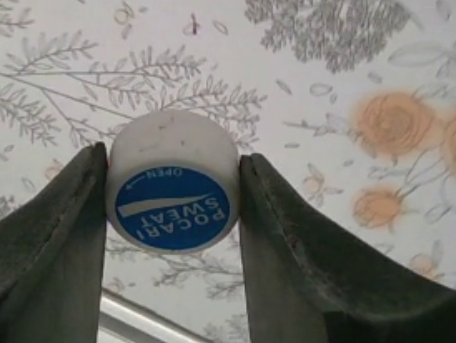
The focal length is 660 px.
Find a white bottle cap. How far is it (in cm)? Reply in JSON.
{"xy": [172, 190], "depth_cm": 13.5}
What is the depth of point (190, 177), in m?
0.133
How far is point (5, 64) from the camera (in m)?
0.296
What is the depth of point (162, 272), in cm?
31.2
